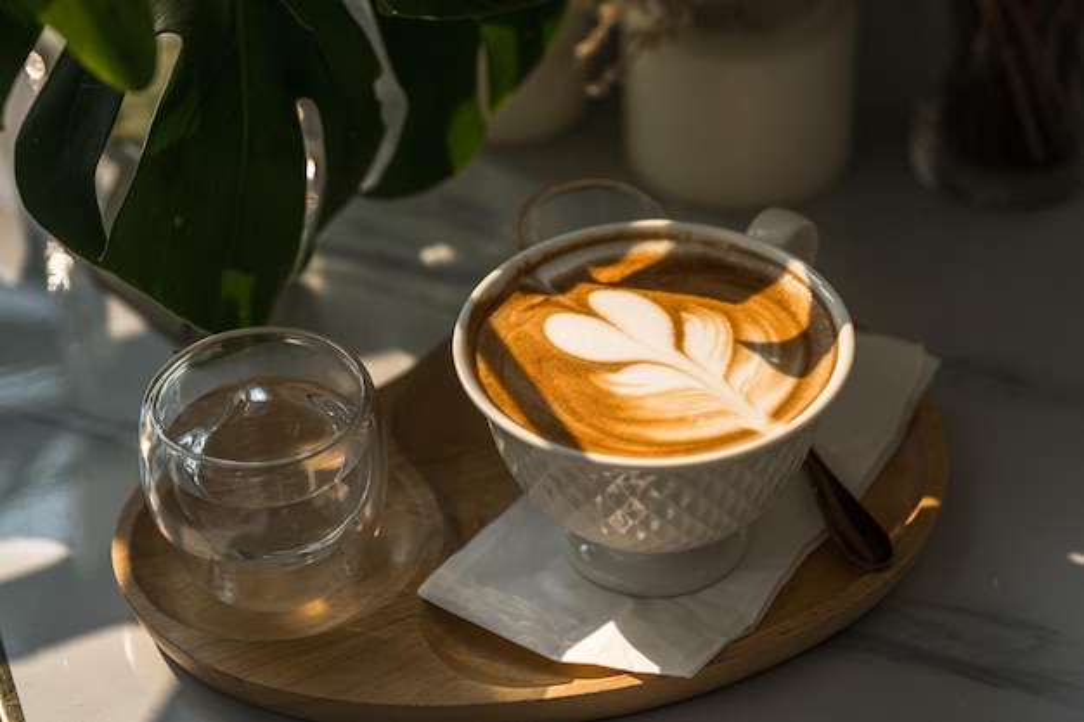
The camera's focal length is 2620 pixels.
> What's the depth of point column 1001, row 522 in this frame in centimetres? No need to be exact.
74
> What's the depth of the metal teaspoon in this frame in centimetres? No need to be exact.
71
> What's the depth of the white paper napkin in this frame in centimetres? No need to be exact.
69
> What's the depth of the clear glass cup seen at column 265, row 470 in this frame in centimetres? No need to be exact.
68
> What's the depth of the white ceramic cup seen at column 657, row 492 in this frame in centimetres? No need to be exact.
66
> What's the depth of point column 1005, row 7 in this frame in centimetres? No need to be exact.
82
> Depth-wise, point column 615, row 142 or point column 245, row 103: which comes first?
point column 245, row 103
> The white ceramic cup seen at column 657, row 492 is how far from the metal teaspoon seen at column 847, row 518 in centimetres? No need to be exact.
8
